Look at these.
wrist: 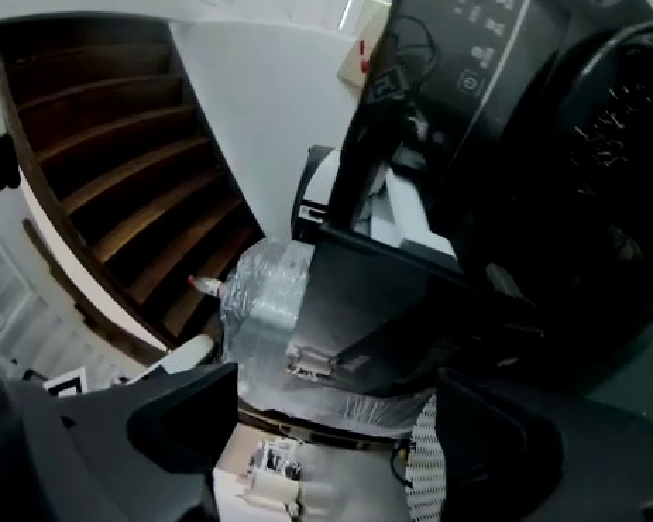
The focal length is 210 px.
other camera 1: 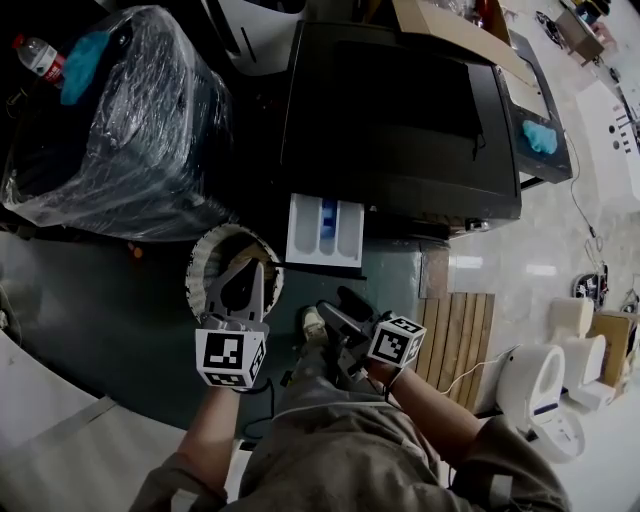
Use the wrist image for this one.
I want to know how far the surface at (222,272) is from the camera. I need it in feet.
4.8 feet
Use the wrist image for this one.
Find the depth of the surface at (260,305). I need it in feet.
1.9 feet
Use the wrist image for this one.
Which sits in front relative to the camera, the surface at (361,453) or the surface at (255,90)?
the surface at (255,90)
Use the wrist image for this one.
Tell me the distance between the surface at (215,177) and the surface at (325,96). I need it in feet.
3.2 feet
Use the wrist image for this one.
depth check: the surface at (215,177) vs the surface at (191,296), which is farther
the surface at (215,177)
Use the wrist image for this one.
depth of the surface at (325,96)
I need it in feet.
4.1 feet
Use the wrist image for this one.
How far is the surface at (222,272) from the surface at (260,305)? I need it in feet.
3.4 feet
